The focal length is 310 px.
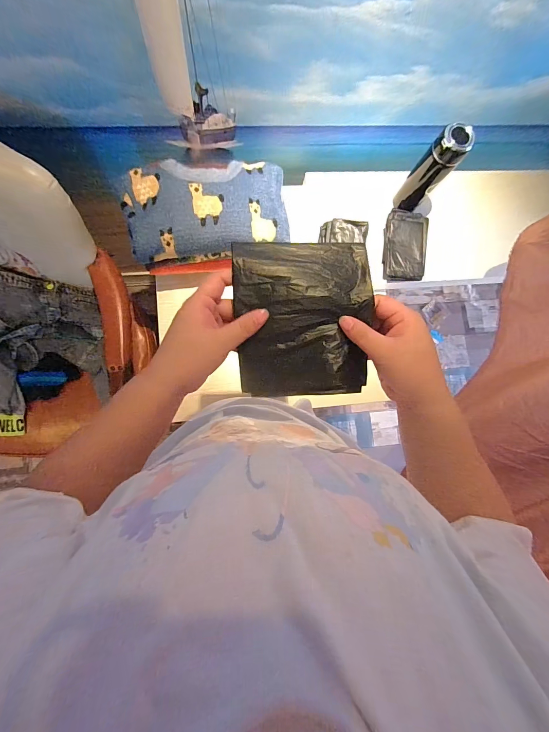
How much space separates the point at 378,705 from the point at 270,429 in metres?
0.22

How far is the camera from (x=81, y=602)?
174mm

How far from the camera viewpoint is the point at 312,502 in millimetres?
231

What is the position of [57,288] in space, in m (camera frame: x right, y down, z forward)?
(-0.569, -0.204, 0.815)

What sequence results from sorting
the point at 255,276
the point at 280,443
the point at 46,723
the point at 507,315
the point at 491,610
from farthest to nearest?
the point at 507,315 > the point at 255,276 > the point at 280,443 > the point at 491,610 > the point at 46,723

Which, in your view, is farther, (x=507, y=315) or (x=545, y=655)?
(x=507, y=315)

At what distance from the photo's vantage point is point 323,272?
12.86 inches

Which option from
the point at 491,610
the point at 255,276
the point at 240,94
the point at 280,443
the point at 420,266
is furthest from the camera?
the point at 420,266

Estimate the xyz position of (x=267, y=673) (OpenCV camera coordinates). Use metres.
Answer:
(-0.004, 0.158, 0.160)

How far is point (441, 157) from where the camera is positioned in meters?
0.62

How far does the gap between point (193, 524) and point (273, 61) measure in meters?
0.75

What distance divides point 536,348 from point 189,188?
0.79 meters

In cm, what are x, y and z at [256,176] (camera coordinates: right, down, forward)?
(-3.7, -39.9, 65.4)

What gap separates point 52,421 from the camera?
911 millimetres

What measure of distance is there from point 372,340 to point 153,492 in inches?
9.50

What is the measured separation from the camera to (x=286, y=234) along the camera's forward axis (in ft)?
2.23

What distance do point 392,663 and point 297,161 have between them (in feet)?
2.97

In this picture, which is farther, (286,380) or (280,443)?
(286,380)

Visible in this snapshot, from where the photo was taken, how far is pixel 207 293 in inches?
12.31

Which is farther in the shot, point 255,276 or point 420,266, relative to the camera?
point 420,266

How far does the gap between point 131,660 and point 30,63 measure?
0.86 m

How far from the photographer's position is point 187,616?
0.17 metres

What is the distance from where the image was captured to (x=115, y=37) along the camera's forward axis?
1.724 feet
